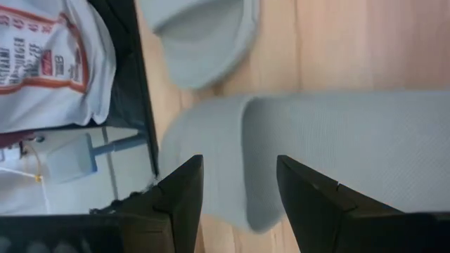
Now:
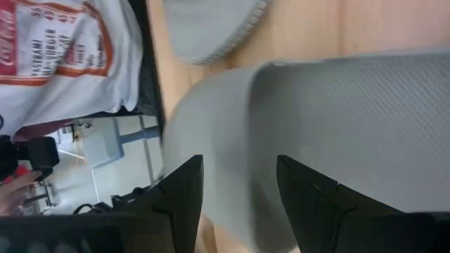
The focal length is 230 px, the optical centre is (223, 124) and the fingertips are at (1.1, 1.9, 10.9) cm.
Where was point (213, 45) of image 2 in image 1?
[206, 75]
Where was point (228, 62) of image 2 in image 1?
[214, 89]
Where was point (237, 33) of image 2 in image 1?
[225, 69]
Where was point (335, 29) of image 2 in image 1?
[295, 71]
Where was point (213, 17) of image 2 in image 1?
[204, 53]
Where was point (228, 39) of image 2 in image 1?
[218, 73]
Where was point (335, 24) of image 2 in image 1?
[296, 67]
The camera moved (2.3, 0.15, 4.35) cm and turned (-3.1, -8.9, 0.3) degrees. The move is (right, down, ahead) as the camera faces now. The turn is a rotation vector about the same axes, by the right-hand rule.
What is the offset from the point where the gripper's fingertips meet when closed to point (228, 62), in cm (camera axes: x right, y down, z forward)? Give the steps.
Match in image 1: (214, 89)
Lens distortion: small
Without the rotation = (214, 89) rotated by (3.1, 8.9, -0.3) degrees = (250, 76)
Parallax in x = 250 - 228 = 22 px
Pixels from centre = 250 - 223 = 27 px
Depth = (focal length · move right - pixels from centre · move ahead) / parallax = (230 · 2.3 - 27 · 4.35) / 22 = (529 - 117.45) / 22 = 411.55 / 22 = 18.7 cm
Right of the camera = (x - centre x) · depth / focal length = (228 - 223) · 18.7 / 230 = 0.4 cm
Down from the camera = (y - centre y) · depth / focal length = (62 - 124) · 18.7 / 230 = -5.0 cm
From the fingertips = (right, down, depth) - fingertips = (0.4, -5.0, 18.7) - (1.1, 1.9, 10.9) = (-0.7, -6.9, 7.8) cm
Would closing now pinch that exact spot? no
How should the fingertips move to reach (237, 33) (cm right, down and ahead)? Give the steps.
Match in image 1: (225, 69)
Lens distortion: small
Without the rotation = (225, 69) rotated by (3.1, 8.9, -0.3) degrees = (261, 55)
Parallax in x = 261 - 237 = 24 px
Pixels from centre = 261 - 223 = 38 px
Depth = (focal length · move right - pixels from centre · move ahead) / parallax = (230 · 2.3 - 38 · 4.35) / 24 = (529 - 165.3) / 24 = 363.7 / 24 = 15.2 cm
Right of the camera = (x - centre x) · depth / focal length = (237 - 223) · 15.2 / 230 = 0.9 cm
Down from the camera = (y - centre y) · depth / focal length = (33 - 124) · 15.2 / 230 = -6.0 cm
From the fingertips = (right, down, depth) - fingertips = (0.9, -6.0, 15.2) - (1.1, 1.9, 10.9) = (-0.2, -7.9, 4.3) cm
Would closing now pinch that exact spot? no
